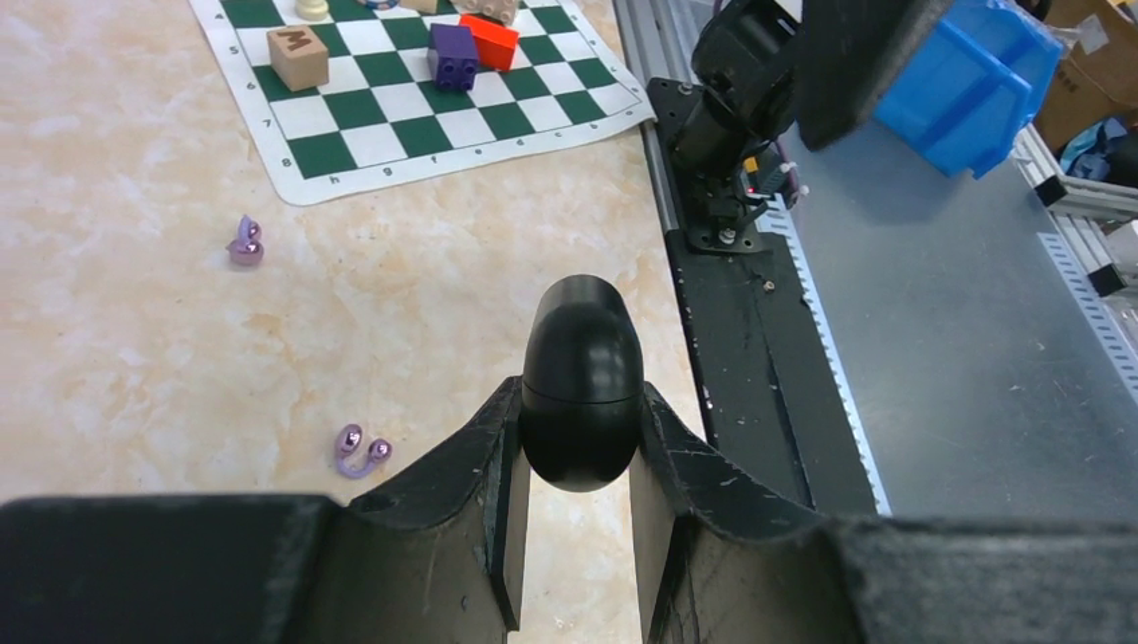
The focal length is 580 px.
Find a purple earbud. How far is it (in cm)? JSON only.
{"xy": [349, 439], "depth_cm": 31.3}
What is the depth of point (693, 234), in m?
0.467
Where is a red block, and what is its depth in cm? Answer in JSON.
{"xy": [495, 39], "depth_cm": 48.1}
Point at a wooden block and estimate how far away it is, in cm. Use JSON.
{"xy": [298, 52], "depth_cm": 40.3}
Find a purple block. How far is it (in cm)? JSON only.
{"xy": [452, 54], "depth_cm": 44.9}
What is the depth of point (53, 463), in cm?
27.4
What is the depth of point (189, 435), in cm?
29.8
